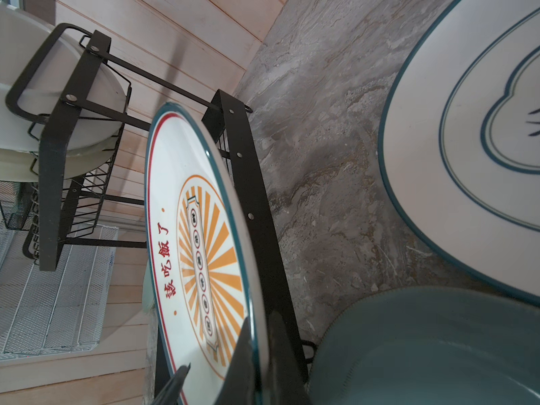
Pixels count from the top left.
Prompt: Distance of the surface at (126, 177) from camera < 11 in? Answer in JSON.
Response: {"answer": false}

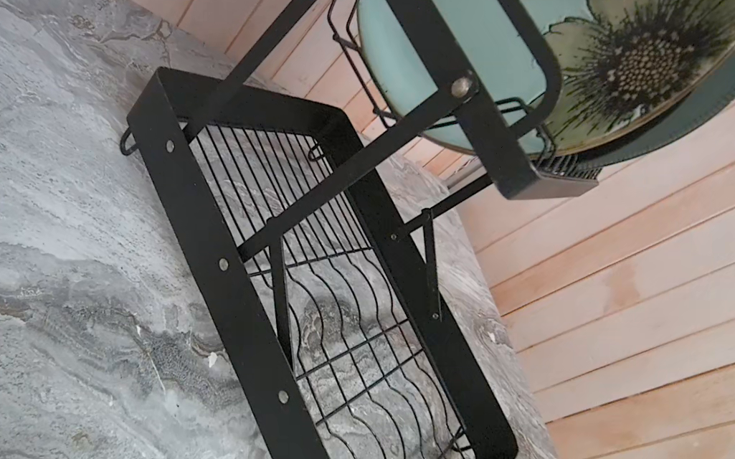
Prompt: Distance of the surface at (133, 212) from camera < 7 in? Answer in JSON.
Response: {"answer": false}

